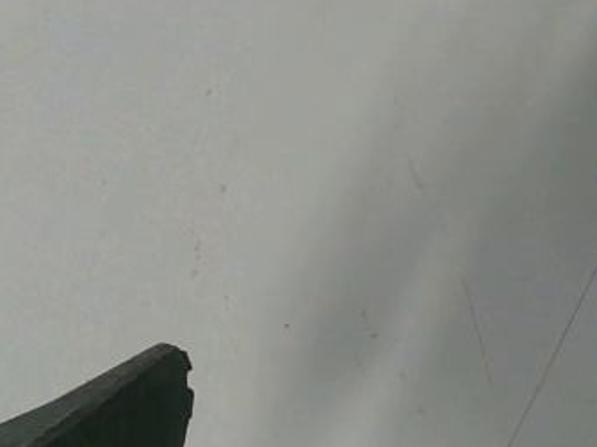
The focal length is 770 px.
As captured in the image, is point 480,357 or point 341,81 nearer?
point 480,357

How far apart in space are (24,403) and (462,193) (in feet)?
0.593

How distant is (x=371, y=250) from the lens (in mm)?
251

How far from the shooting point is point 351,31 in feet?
0.899

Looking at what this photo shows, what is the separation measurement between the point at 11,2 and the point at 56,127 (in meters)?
0.066

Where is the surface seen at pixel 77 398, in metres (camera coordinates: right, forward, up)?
(-0.032, 0.117, -0.026)

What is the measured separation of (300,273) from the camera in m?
0.261

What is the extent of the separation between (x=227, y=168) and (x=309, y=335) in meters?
0.070

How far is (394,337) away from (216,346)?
65 millimetres

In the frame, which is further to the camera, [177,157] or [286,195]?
[177,157]

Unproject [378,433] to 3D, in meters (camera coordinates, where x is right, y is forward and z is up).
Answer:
(0.025, 0.236, -0.066)

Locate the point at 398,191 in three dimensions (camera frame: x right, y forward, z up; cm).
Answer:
(3.3, 25.2, 1.0)

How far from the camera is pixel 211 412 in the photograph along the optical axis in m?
0.264

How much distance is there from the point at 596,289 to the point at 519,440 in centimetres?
5.0

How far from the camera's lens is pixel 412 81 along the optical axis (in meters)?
0.259

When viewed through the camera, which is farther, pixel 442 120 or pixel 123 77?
pixel 123 77

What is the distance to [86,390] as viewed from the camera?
0.121 metres

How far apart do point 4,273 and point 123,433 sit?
0.217m

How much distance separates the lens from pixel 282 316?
26.0cm

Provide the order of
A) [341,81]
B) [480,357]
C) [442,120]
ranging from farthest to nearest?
[341,81], [442,120], [480,357]

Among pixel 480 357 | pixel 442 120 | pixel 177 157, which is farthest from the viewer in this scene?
pixel 177 157

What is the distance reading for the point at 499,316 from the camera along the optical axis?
8.97 inches

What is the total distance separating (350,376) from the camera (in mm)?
245
